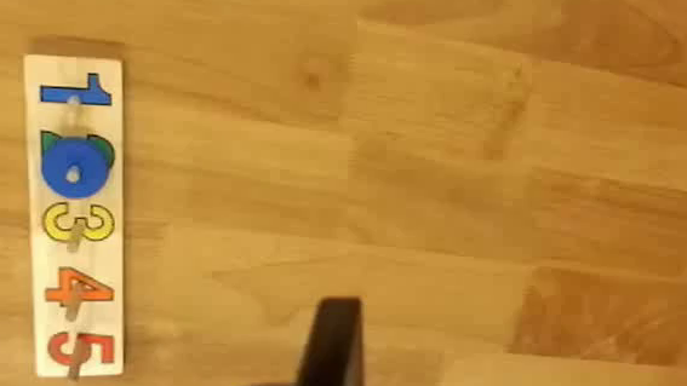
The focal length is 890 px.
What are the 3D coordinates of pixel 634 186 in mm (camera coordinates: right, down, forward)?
(214, -5, 636)

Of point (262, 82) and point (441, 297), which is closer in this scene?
point (262, 82)

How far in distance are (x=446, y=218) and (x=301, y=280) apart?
11.0 centimetres

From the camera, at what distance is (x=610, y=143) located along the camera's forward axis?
622mm

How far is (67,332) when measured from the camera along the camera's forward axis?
1.995 feet

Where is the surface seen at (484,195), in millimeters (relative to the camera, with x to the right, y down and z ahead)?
(100, 2, 622)

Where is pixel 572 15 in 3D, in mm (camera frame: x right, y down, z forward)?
(154, -120, 588)

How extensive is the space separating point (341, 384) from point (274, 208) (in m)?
0.481

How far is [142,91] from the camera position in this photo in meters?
0.567

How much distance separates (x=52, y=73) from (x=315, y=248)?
197mm

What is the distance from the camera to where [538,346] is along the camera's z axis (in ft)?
2.202

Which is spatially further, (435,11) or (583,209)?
(583,209)

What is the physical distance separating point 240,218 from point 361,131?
0.099m

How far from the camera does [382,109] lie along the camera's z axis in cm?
59.1

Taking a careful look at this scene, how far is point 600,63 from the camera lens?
601 millimetres

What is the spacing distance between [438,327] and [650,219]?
0.588 feet

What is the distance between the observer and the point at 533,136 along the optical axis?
0.612 m

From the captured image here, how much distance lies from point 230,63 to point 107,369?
22.6 cm

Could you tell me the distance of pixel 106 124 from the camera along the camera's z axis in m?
0.567

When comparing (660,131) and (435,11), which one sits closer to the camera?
(435,11)

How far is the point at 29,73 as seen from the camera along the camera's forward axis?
1.813 feet
